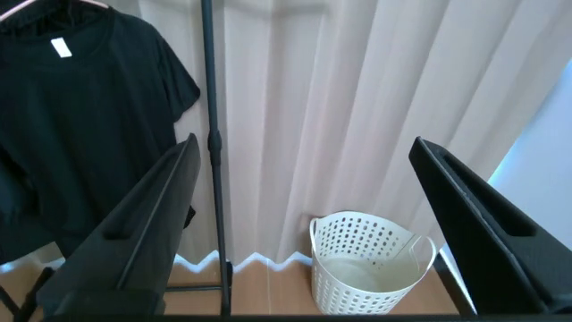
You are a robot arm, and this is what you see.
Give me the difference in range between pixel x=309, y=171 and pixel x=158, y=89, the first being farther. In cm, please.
31.6
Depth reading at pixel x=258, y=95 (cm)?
86.5
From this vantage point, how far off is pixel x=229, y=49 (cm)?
76.8
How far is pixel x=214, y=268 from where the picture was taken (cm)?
136.1
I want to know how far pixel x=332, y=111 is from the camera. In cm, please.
90.0
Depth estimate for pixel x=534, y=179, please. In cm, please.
102.6
